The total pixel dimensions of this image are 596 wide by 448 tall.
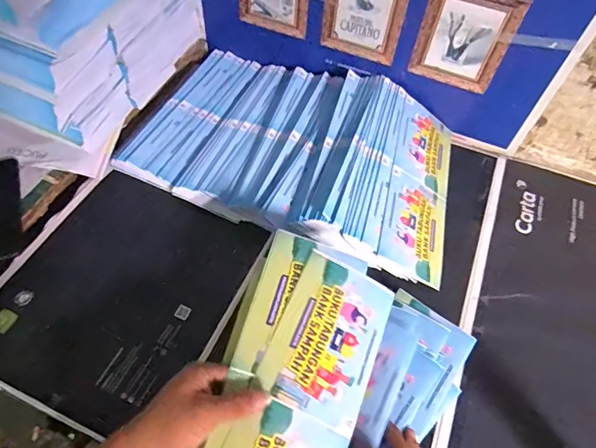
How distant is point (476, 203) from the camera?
64.9cm

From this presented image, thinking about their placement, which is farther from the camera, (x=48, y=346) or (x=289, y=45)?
(x=289, y=45)

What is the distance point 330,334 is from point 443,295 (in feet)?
0.707

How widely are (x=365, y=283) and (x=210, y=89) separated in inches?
17.98

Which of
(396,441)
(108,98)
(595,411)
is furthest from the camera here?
(108,98)

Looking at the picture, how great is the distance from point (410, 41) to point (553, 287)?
407 millimetres

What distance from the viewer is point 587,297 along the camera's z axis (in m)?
0.568

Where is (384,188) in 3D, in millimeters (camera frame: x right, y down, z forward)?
(119, -49, 585)

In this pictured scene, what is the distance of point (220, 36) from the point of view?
2.543 ft

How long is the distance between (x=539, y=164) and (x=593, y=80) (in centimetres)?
16.0

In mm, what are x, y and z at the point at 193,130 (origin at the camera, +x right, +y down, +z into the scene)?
(-167, -149, 679)

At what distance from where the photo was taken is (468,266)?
1.932 feet

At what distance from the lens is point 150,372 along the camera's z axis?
490 mm

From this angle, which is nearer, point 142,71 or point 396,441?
point 396,441

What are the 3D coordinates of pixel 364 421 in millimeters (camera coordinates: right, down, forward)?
(67, 198, 427)

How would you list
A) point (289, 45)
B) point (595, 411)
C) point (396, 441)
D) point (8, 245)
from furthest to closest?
point (289, 45) → point (8, 245) → point (595, 411) → point (396, 441)

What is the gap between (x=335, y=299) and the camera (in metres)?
0.445

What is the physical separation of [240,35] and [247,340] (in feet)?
1.876

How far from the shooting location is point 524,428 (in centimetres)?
48.2

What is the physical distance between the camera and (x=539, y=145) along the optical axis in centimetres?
68.9

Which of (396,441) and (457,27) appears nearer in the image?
(396,441)

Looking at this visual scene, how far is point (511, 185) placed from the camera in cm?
66.6

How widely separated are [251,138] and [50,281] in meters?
0.344
